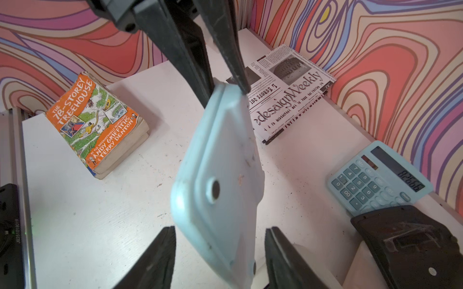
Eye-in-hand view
Query: Find the distance between the blue calculator at (378, 181) and the camera.
Result: 32.7 cm
Query: How long is the blue calculator at (378, 181)?
Result: 15.8 cm
